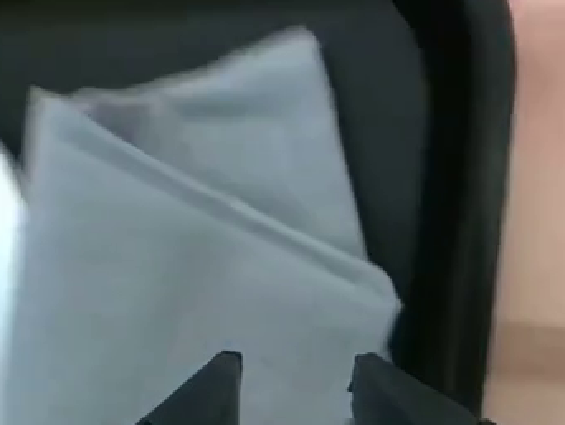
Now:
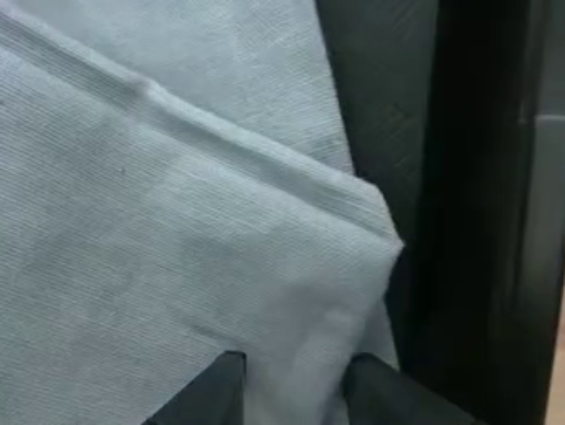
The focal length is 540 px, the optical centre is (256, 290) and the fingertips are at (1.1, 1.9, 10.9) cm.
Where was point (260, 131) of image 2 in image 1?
[306, 232]
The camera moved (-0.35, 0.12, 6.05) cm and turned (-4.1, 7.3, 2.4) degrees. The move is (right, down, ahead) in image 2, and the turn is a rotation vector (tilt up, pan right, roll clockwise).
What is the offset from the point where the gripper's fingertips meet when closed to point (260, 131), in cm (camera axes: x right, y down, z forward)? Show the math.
In image 1: (306, 232)
Lens distortion: small
Without the rotation = (306, 232) rotated by (4.1, -7.3, -2.4) degrees = (234, 192)
Shift in y = 192 - 131 = 61 px
Pixels from centre = 192 - 290 = -98 px
Depth = (focal length × move down - pixels from centre × move ahead) / shift = (540 × 0.12 - (-98) × 6.05) / 61 = (64.8 - (-592.9)) / 61 = 657.7 / 61 = 10.8 cm
Right of the camera = (x - centre x) × depth / focal length = (260 - 256) × 10.8 / 540 = 0.1 cm
Down from the camera = (y - centre y) × depth / focal length = (131 - 290) × 10.8 / 540 = -3.2 cm
Offset = (right, down, depth) - fingertips = (0.1, -3.2, 10.8) - (1.1, 1.9, 10.9) = (-1.0, -5.1, -0.1) cm
Is that point where the fingertips would close? no
